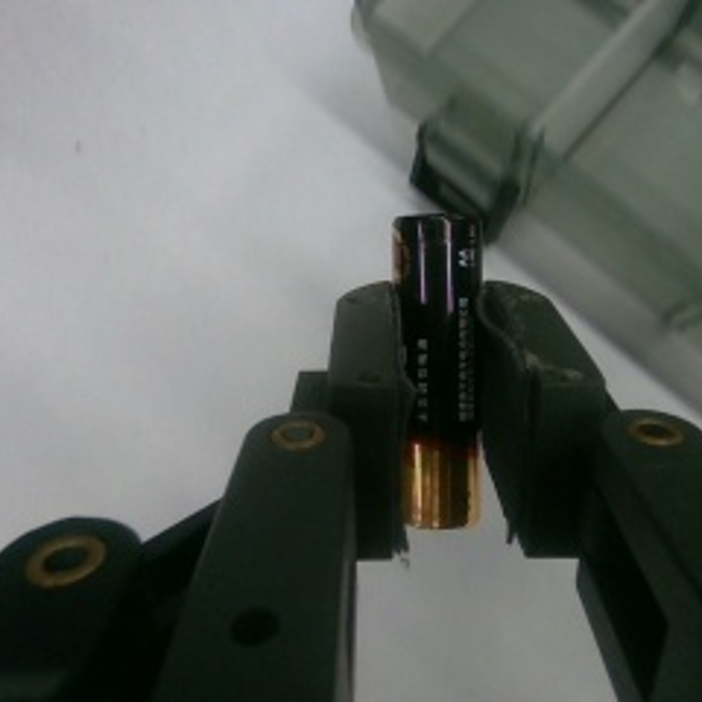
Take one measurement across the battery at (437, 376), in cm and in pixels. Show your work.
Actual size ≈ 4.7 cm
Edge pixels: (437, 214), (437, 527)
Size in pixels = 527 - 214 = 313 px
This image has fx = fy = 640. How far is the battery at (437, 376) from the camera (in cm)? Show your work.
Depth = focal length * actual size / size in pixels = 640 * 4.7 / 313 = 9.6 cm
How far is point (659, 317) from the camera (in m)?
0.155
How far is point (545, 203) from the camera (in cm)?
14.6
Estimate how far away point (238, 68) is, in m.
0.182
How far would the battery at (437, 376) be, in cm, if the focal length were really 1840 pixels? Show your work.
Depth = focal length * actual size / size in pixels = 1840 * 4.7 / 313 = 27.6 cm
